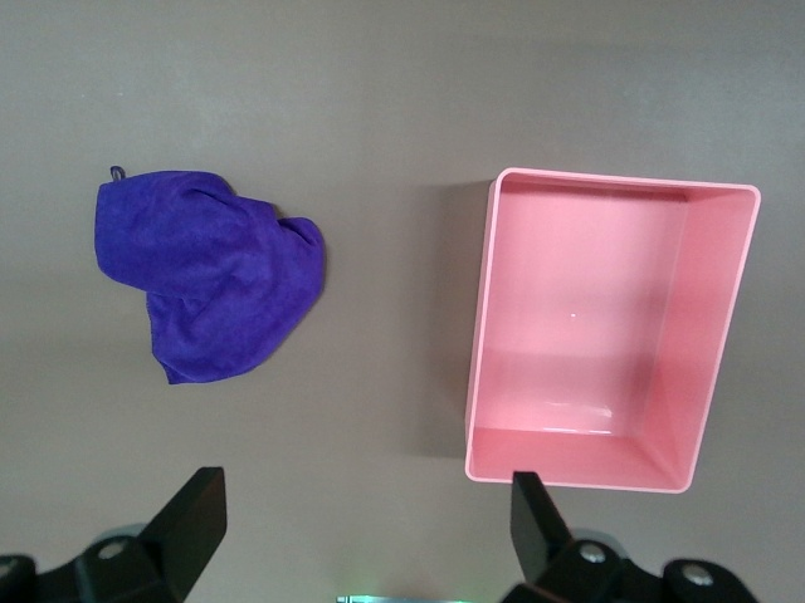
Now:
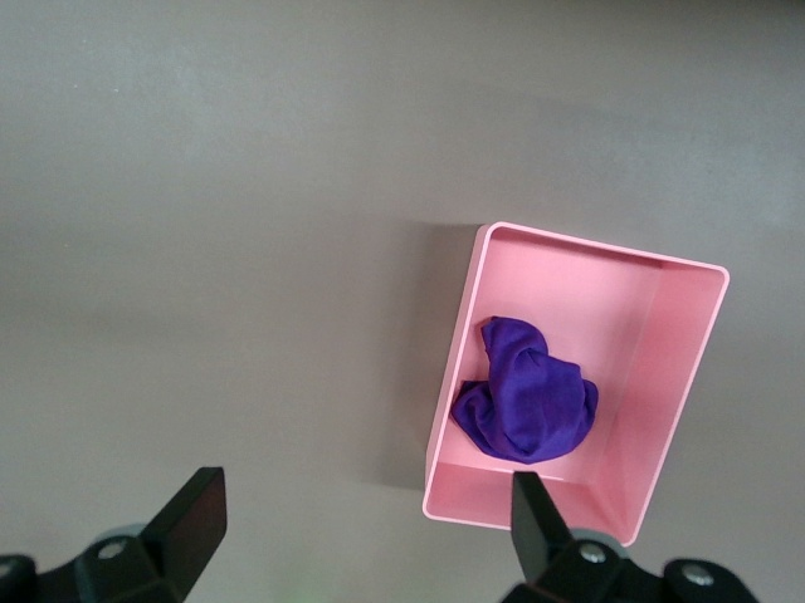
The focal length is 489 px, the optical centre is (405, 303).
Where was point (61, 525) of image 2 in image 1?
[123, 523]
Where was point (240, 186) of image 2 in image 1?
[250, 172]
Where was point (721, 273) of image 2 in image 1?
[751, 192]
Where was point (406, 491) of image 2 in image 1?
[449, 459]
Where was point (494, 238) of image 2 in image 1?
[506, 187]
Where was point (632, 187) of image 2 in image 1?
[645, 121]
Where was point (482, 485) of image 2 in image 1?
[525, 445]
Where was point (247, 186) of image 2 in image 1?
[256, 171]
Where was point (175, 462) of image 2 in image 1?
[221, 453]
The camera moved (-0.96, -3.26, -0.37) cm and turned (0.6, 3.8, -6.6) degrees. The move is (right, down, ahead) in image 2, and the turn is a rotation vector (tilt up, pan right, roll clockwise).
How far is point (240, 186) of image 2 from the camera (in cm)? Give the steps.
Match in image 1: (250, 172)
Lens distortion: small
Without the rotation = (250, 172) rotated by (-0.6, -3.8, 6.6) degrees = (230, 155)
Disparity in y = 155 - 186 = -31 px
Pixels from centre = 155 - 303 = -148 px
Depth = (focal length * move down - pixels from centre * move ahead) / disparity = (489 * (-3.26) - (-148) * (-0.37)) / (-31) = (-1594.14 - 54.76) / (-31) = -1648.9 / (-31) = 53.2 cm
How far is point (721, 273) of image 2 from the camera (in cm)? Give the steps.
Match in image 1: (751, 192)
Lens distortion: small
Without the rotation = (751, 192) rotated by (-0.6, -3.8, 6.6) degrees = (713, 239)
Disparity in y = 239 - 273 = -34 px
Pixels from centre = 239 - 303 = -64 px
Depth = (focal length * move down - pixels from centre * move ahead) / disparity = (489 * (-3.26) - (-64) * (-0.37)) / (-34) = (-1594.14 - 23.68) / (-34) = -1617.82 / (-34) = 47.6 cm
